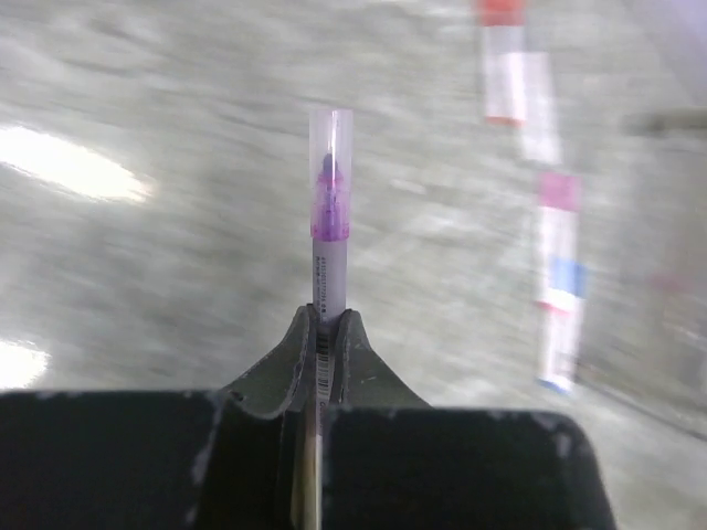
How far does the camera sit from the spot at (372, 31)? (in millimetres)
281 millimetres
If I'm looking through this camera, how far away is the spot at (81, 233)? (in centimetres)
20.9 centimetres
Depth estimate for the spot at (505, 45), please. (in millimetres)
342 millimetres
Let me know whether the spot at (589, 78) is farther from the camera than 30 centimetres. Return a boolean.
True
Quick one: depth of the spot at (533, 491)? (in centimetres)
3.0 centimetres
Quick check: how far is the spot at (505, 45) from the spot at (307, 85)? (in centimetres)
18.3 centimetres
